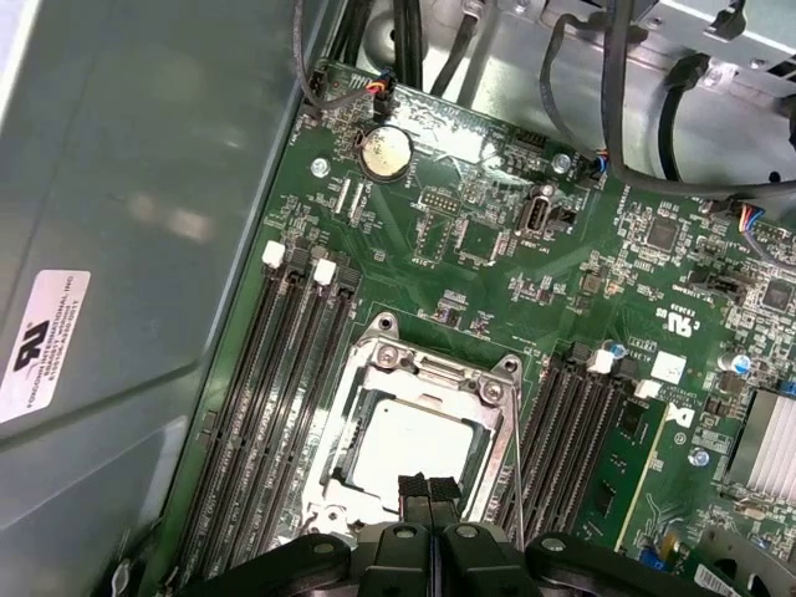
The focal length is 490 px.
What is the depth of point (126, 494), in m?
0.176
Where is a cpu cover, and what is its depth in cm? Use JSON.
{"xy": [435, 374], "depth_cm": 20.2}
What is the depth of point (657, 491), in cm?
21.4
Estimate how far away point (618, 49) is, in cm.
14.2
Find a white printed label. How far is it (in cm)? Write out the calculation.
Position in the image: (44, 342)
Edges: (17, 418), (65, 270)
Size in the image = √((65 - 17)² + (418 - 270)²) = 156 px
Actual size ≈ 3.1 cm
Depth = focal length × actual size / size in the image = 490 × 3.1 / 156 = 9.7 cm
